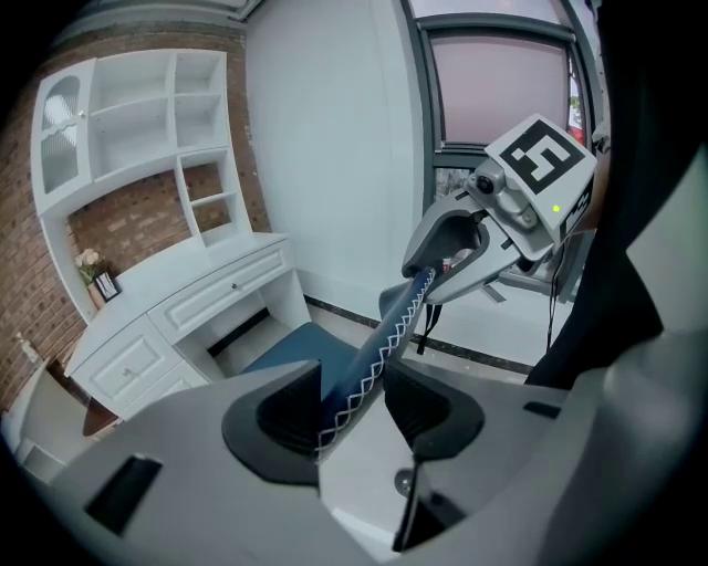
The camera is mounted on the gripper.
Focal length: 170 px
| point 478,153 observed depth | 57 centimetres |
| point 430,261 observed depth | 19 centimetres |
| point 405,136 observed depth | 52 centimetres |
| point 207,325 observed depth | 97 centimetres |
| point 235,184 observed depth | 74 centimetres |
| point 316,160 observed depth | 80 centimetres |
